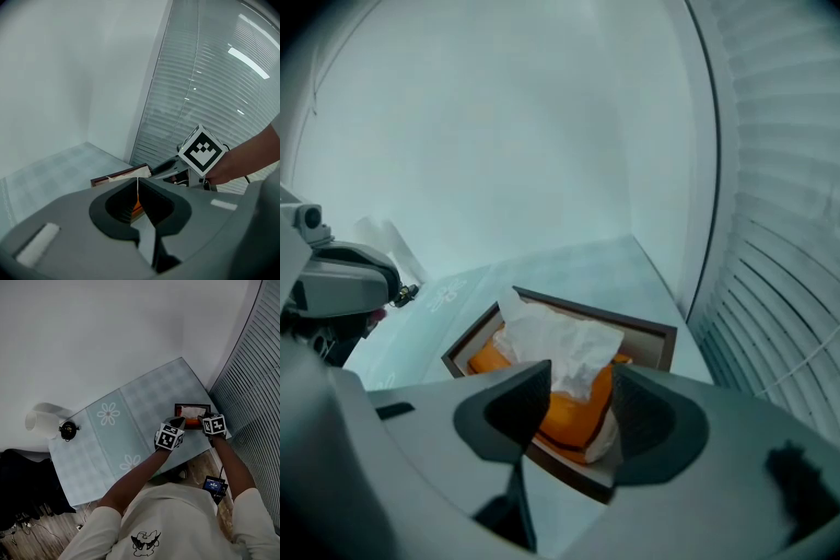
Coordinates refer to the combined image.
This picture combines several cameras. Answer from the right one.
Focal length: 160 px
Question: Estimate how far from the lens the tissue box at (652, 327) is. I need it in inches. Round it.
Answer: 5 inches

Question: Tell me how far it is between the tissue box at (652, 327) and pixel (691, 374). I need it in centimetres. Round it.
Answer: 11 centimetres

